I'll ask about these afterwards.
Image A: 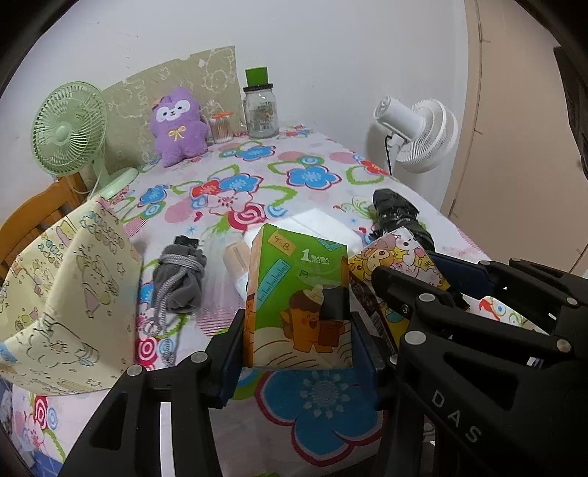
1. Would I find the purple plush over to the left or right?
left
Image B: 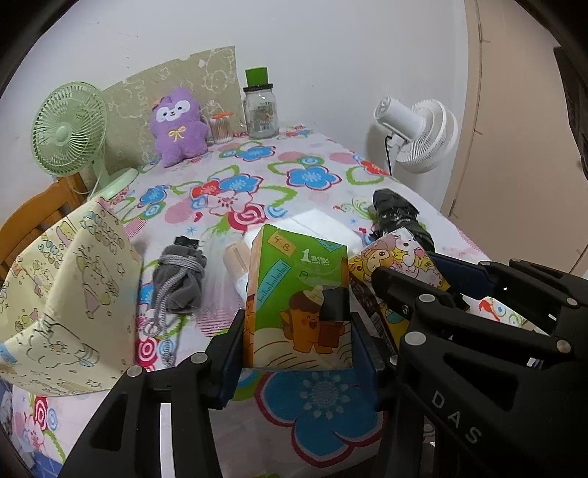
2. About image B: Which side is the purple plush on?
left
